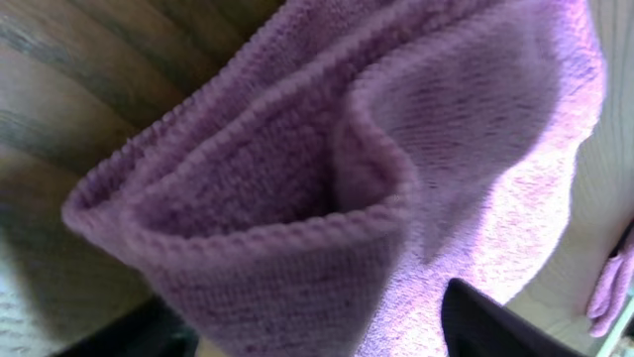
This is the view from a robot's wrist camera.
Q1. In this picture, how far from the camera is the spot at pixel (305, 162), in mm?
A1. 68mm.

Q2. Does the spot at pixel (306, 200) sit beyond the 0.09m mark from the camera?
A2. No.

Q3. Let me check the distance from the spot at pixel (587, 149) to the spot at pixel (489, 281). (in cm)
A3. 19.7cm.

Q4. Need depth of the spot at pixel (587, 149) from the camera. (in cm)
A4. 24.3cm.

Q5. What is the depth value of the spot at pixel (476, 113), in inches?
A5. 3.0in.

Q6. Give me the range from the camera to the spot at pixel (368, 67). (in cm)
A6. 6.4cm.

